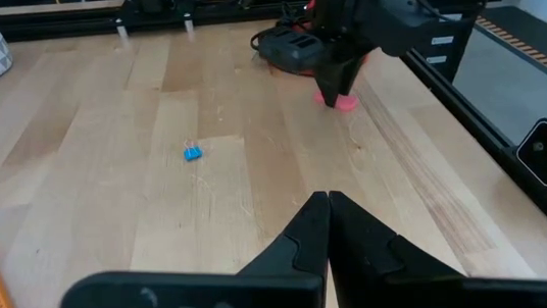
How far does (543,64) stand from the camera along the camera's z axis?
7.154 ft

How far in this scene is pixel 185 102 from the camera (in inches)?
15.89

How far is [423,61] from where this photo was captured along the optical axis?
454mm

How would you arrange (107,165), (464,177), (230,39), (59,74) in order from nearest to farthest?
1. (464,177)
2. (107,165)
3. (59,74)
4. (230,39)

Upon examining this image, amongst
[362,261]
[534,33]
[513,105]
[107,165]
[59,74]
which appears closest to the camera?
[362,261]

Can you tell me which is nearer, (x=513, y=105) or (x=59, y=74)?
(x=59, y=74)

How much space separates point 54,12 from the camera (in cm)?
58.9

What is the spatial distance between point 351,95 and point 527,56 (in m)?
2.622

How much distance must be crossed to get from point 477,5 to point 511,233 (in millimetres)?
536

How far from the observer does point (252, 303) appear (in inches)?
1.40

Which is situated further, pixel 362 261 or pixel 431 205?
pixel 431 205

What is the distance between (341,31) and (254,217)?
19.4cm

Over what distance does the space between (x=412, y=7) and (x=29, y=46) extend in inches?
22.58

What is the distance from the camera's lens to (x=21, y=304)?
0.230m

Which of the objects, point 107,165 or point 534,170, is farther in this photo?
point 107,165

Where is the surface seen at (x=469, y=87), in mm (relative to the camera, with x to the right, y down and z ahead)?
(1229, -418, 2001)

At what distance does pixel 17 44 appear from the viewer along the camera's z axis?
1.787 feet

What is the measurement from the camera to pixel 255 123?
1.203 feet

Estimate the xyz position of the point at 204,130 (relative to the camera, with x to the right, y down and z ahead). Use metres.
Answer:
(-0.074, -0.026, 0.362)

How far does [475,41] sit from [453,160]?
8.919ft

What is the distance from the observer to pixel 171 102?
0.404 metres

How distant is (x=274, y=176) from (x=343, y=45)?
146mm

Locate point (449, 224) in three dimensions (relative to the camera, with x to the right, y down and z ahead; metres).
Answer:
(0.143, 0.058, 0.262)
